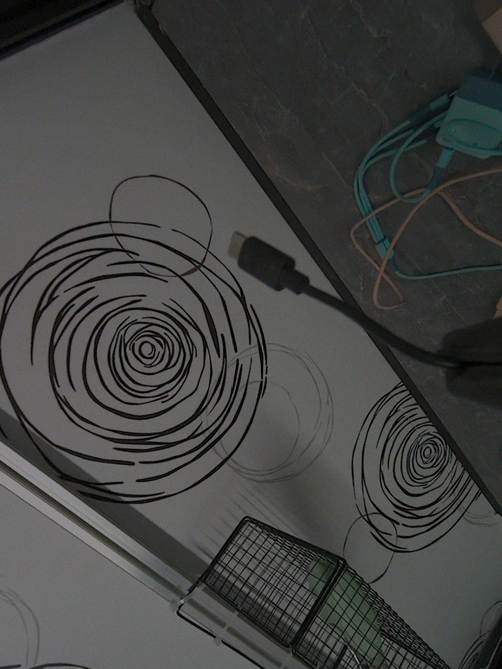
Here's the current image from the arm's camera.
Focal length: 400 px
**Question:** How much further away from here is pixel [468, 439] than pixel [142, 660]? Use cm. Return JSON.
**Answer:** {"value_cm": 20.1}

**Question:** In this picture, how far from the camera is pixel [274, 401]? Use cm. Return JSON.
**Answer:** {"value_cm": 55.2}

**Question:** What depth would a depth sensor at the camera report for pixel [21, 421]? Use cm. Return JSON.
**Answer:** {"value_cm": 39.0}

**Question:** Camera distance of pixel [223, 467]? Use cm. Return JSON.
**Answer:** {"value_cm": 50.8}

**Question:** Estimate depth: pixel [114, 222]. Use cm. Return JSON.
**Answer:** {"value_cm": 45.1}

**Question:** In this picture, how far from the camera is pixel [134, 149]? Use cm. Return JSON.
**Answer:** {"value_cm": 46.6}

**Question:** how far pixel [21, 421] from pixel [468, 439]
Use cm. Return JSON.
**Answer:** {"value_cm": 59.4}

